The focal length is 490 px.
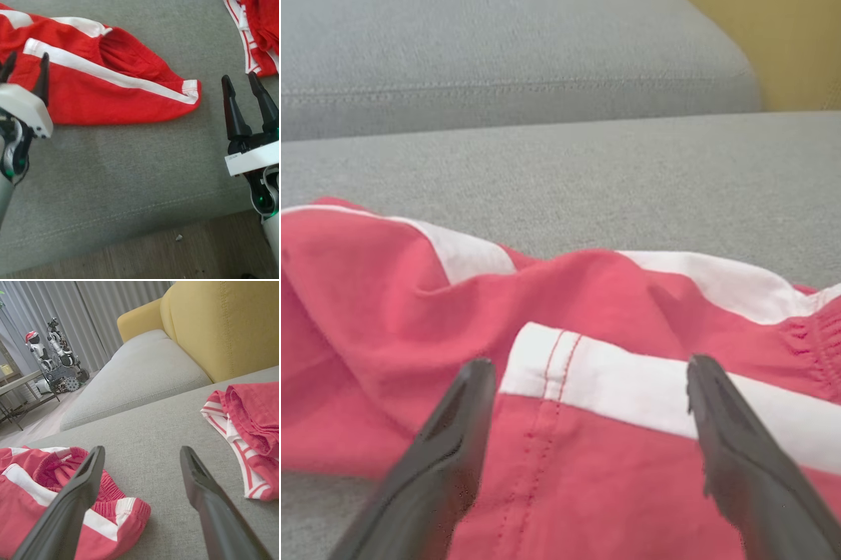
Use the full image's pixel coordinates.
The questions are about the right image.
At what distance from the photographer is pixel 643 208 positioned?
25.2 cm

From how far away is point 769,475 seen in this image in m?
0.069

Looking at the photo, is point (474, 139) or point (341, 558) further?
point (474, 139)

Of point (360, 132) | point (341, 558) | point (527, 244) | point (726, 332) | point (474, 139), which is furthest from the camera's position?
point (360, 132)

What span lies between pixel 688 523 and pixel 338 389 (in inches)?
4.13

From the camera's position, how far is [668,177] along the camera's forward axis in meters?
0.280

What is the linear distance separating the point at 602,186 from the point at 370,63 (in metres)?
0.269

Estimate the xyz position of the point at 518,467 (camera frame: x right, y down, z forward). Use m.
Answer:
(-0.011, 0.048, 0.122)

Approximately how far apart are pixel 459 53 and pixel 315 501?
0.404m

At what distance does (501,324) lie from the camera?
5.83 inches

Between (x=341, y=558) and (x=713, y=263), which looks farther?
(x=713, y=263)

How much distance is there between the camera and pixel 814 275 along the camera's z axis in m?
0.223

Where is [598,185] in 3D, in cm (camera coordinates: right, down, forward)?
(2.0, -5.1, 26.9)

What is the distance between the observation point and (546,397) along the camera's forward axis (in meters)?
0.132

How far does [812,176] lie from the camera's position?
0.961 feet

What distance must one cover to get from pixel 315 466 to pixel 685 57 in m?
0.510

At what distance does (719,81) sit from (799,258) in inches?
14.04

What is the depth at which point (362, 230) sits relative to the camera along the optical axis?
0.503 feet

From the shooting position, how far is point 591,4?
1.751ft

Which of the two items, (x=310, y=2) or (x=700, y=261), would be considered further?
(x=310, y=2)

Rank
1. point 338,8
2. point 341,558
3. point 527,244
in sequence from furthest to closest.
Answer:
point 338,8, point 527,244, point 341,558

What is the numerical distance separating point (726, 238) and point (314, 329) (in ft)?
0.597

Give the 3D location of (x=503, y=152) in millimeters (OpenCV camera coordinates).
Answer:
(-33, -73, 295)
